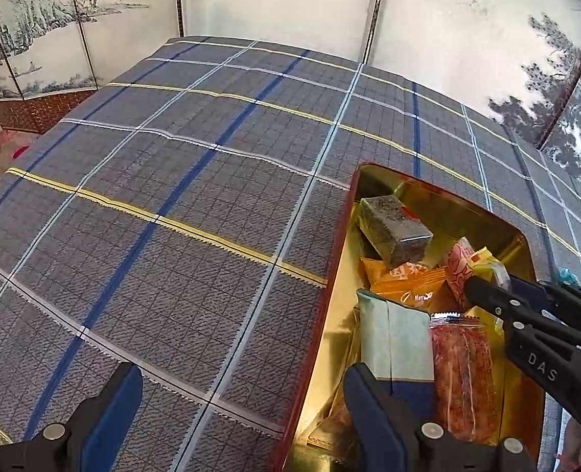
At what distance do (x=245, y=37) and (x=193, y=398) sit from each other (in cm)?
82.6

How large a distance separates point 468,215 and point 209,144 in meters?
0.261

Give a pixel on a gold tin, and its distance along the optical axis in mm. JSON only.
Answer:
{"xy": [378, 182], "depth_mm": 256}

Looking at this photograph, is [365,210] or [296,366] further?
[365,210]

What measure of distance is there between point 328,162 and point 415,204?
9.9cm

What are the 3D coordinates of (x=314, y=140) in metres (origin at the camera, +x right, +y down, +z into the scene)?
(0.029, -0.107, 0.339)

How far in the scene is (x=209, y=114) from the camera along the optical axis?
351mm

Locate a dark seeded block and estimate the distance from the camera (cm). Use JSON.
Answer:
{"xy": [396, 236], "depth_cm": 21.4}

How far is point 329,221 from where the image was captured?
26.7 centimetres

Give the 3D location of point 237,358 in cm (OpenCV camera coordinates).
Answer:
(-3.3, 7.7, 18.6)

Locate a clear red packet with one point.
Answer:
(462, 376)

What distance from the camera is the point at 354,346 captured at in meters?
0.188

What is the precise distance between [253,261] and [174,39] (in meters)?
0.607

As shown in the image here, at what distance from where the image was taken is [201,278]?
217mm

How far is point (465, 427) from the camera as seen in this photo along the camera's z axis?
5.62 inches

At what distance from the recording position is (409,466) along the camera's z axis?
0.059 metres

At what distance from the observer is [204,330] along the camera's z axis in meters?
0.194

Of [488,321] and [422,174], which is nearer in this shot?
[488,321]

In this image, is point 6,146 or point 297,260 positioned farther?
point 6,146

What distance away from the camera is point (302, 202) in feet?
0.906
